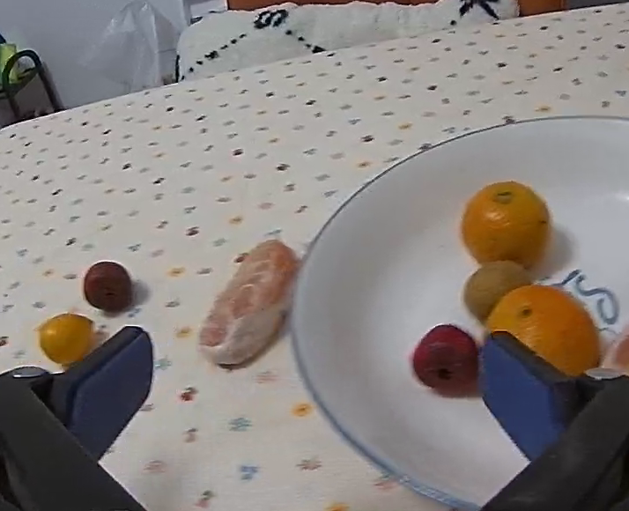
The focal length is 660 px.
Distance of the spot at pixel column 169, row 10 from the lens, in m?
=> around 1.762m
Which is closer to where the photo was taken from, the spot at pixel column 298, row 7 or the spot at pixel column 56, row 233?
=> the spot at pixel column 56, row 233
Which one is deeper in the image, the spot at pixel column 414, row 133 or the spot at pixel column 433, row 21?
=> the spot at pixel column 433, row 21
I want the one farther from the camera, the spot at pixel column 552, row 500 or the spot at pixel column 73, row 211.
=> the spot at pixel column 73, row 211
